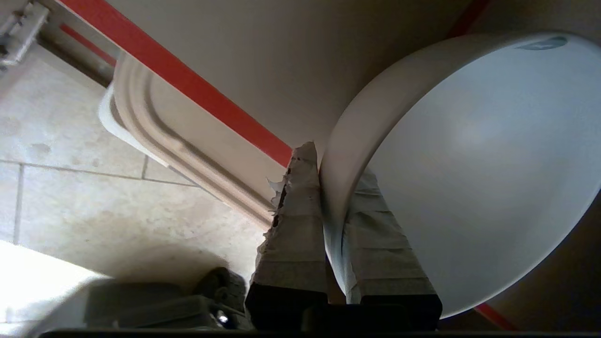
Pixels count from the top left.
* **depth reading for pixel (206, 138) (cm):** 23.4
* **additional distance pixel (2, 143) beyond pixel (286, 40) (cm):** 35.9
* **nearer item, pixel (25, 24) vs pixel (185, 211):** pixel (25, 24)
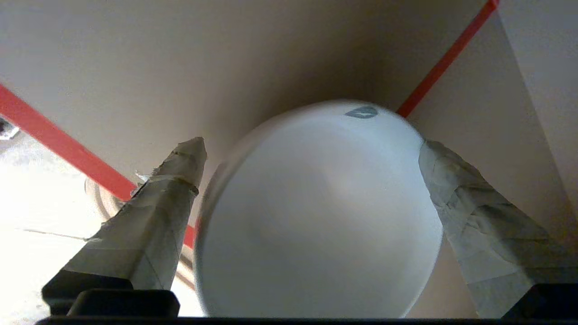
* **depth reading for pixel (523, 106) (cm):** 26.5
* **additional distance pixel (455, 52) beyond pixel (78, 157) (cm):** 8.7
* **nearer item, pixel (83, 166) vs pixel (26, 308):** pixel (83, 166)
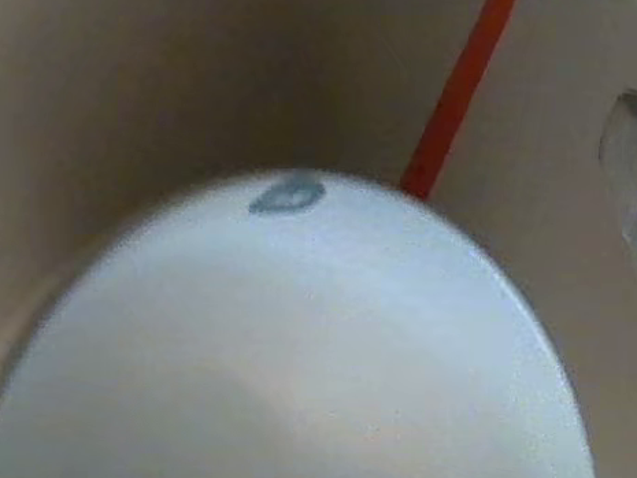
* **depth reading for pixel (39, 85) (cm):** 18.2
* **additional distance pixel (623, 432) beyond pixel (392, 354) (cm):** 10.7
* **nearer item, pixel (228, 67) vs pixel (311, 219):** pixel (311, 219)
